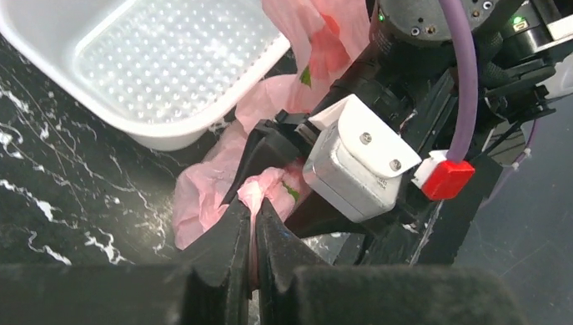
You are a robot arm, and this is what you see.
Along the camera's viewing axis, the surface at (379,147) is 17.2 centimeters out.
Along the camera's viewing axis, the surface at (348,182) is 16.8 centimeters out.
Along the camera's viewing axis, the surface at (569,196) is 62.3 centimeters out.
